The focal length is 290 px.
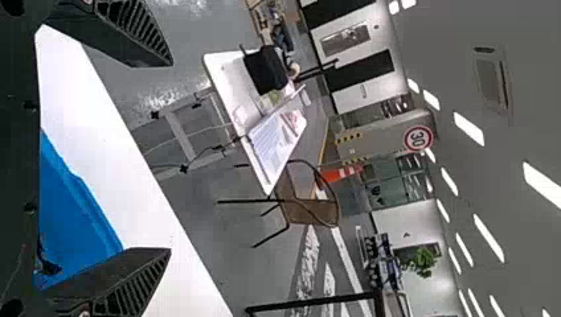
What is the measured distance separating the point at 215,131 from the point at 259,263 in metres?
1.172

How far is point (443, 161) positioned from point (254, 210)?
22.481 ft

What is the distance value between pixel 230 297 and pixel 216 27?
8.442ft

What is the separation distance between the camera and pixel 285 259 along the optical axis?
2.911 meters

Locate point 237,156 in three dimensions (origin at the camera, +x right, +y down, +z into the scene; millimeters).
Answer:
(-396, -8, 2623)

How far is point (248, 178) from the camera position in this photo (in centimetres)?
266.6

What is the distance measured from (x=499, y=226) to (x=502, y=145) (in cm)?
190.0

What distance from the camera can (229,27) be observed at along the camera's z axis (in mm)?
3316

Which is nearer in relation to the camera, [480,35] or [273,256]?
[273,256]

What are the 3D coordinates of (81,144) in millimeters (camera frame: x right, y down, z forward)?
(-304, -20, 433)

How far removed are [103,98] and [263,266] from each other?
2.241 meters

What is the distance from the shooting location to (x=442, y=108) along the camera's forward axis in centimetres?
627.9

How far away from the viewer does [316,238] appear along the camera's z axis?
411.2cm

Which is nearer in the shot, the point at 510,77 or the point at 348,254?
the point at 510,77

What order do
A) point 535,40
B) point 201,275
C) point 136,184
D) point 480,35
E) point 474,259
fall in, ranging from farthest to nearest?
point 474,259
point 480,35
point 535,40
point 201,275
point 136,184

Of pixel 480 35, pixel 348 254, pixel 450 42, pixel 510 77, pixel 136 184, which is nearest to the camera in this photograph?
pixel 136 184

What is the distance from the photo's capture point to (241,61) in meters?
1.331

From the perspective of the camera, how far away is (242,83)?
1.270 m

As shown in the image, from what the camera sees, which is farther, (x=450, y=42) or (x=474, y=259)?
(x=474, y=259)

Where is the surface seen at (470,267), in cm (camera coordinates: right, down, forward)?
(504.1, 293.9, 754.4)

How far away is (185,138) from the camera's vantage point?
4.288 feet

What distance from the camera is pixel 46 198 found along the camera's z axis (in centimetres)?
33.5

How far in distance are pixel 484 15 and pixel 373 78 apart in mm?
6050
